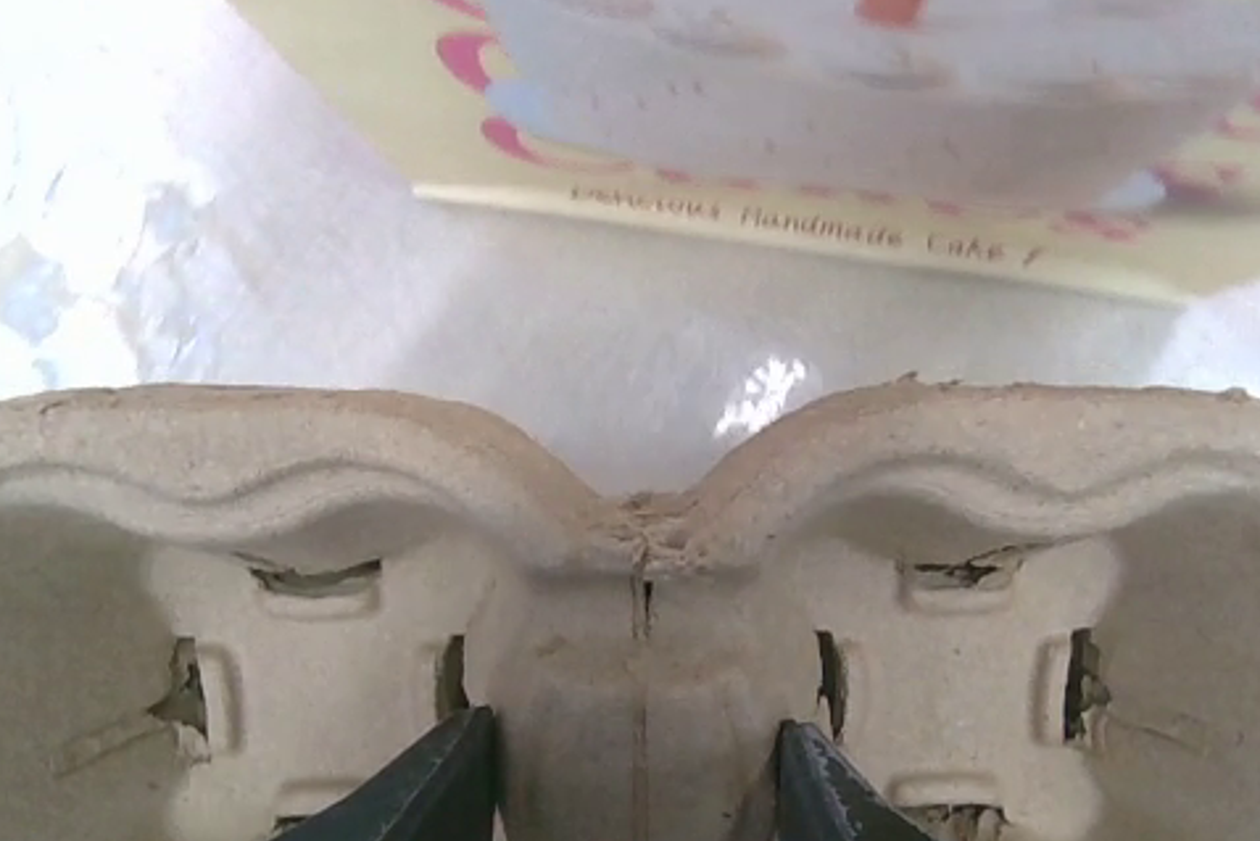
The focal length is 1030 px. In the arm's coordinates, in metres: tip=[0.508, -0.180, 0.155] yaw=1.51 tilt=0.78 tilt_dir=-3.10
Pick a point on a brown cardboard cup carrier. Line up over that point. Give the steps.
Brown cardboard cup carrier: at (623, 639)
Spot straight below the gripper: (634, 736)
Offset right in the picture ≈ 0.001 m
Offset up in the picture ≈ 0.016 m
Picture right, in the arm's axes = (cos(yaw), sin(yaw)) = (cos(1.51), sin(1.51)) = (0.061, 0.998)
Picture up, in the arm's axes = (-sin(yaw), cos(yaw)) = (-0.998, 0.061)
Move = offset right × picture right + offset up × picture up = 0.001 × (0.061, 0.998) + 0.016 × (-0.998, 0.061) = (-0.016, 0.002) m
Goal = tip + move = (0.508, -0.180) + (-0.016, 0.002) = (0.492, -0.178) m
Length of the move = √((-0.016)² + 0.002²) = 0.016 m
Lined up before moving (within 0.02 m)? 0.016 < 0.02, so yes
